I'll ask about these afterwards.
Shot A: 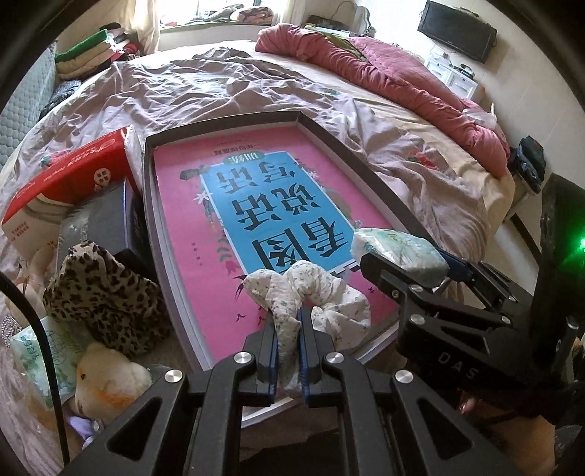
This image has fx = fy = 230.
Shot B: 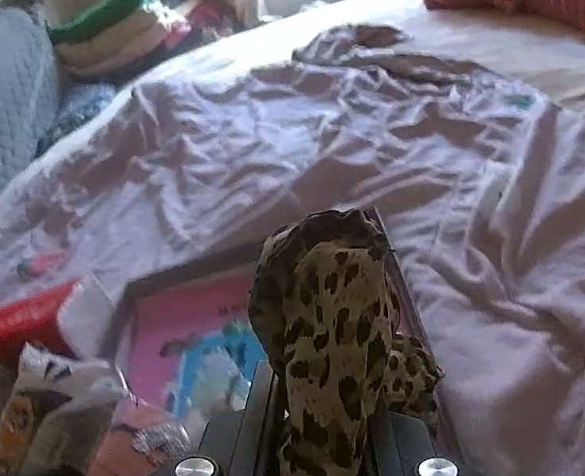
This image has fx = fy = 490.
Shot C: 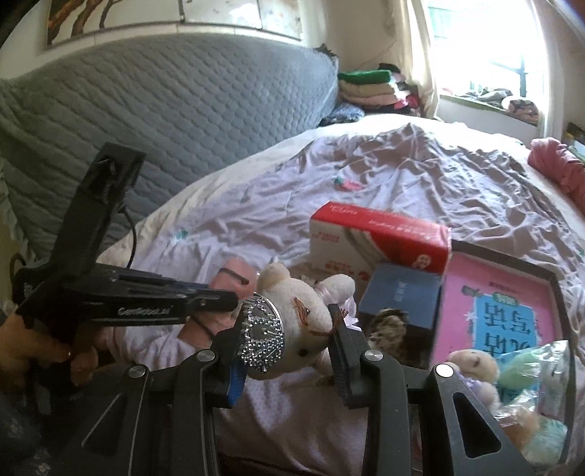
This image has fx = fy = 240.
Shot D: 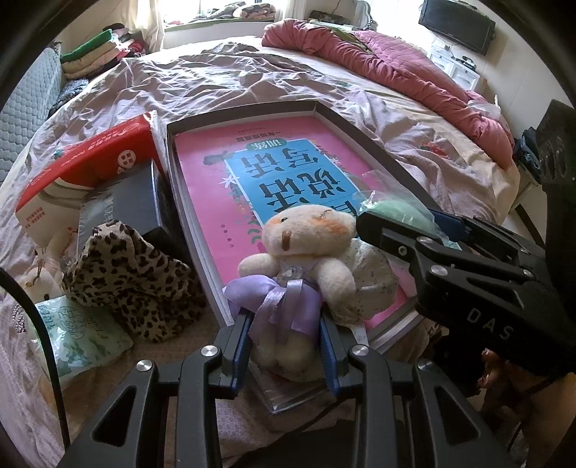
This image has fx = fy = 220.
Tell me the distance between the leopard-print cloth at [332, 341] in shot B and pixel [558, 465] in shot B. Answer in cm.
That's roughly 18.5 centimeters.
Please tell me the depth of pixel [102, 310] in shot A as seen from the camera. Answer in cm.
The camera is 11.1 centimeters from pixel [102, 310] in shot A.
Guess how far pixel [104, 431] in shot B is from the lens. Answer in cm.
Approximately 18.4 centimeters.
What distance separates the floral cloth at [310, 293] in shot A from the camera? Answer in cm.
Maybe 13.5 centimeters.
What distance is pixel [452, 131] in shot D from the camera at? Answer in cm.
Roughly 43.7 centimeters.
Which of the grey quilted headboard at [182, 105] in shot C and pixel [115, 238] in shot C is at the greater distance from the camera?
My answer is the grey quilted headboard at [182, 105] in shot C.
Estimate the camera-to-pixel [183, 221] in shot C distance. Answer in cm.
47.2 centimeters from the camera.
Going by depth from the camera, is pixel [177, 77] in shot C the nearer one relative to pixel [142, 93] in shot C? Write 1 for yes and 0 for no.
0
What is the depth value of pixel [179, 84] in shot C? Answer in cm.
Roughly 56.7 centimeters.
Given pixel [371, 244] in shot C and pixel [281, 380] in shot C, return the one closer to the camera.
Should be pixel [281, 380] in shot C.
